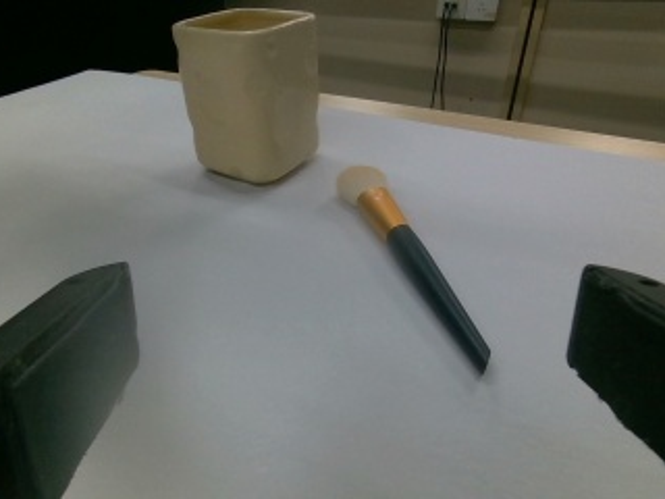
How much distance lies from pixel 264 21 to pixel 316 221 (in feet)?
0.55

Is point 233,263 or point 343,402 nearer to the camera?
point 343,402

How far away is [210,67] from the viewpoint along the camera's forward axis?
0.29 m

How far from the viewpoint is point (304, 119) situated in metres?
0.34

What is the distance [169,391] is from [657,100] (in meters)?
1.53

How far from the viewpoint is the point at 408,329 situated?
0.722 feet

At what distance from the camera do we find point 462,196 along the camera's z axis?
12.68 inches

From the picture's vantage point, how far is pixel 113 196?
0.33 metres

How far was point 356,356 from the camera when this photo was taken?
0.21 metres

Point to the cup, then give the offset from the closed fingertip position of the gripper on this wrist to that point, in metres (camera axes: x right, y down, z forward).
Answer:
(250, 92), offset (-0.057, -0.108, 0.178)

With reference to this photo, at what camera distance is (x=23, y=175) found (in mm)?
365

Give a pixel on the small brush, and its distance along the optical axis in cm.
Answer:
(416, 258), 24.4 cm

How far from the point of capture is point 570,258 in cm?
26.4

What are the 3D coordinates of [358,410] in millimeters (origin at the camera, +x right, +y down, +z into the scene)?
(10, 66, 184)

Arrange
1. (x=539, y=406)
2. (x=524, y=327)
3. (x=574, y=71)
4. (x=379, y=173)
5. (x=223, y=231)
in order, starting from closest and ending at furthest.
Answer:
(x=539, y=406)
(x=524, y=327)
(x=223, y=231)
(x=379, y=173)
(x=574, y=71)

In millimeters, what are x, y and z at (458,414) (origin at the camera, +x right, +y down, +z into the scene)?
(50, 66, 183)

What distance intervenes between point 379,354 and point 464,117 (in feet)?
1.26

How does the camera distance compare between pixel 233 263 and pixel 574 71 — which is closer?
pixel 233 263

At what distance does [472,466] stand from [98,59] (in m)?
1.32
